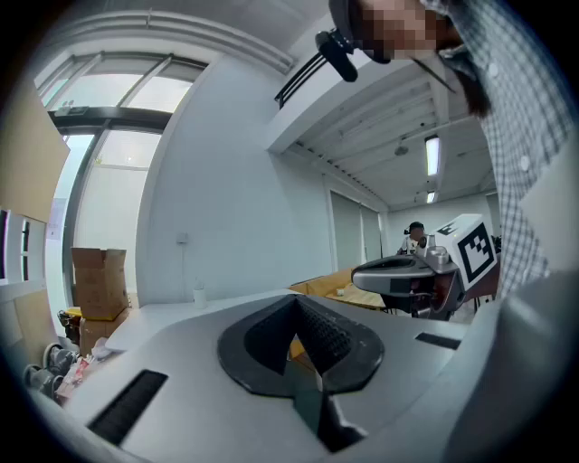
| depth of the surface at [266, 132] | 1.53m |
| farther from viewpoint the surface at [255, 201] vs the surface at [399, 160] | The surface at [399, 160] |
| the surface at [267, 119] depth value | 1.57m |
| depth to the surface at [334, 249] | 1.98m |
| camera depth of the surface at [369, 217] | 3.64m |
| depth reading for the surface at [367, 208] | 3.64m |
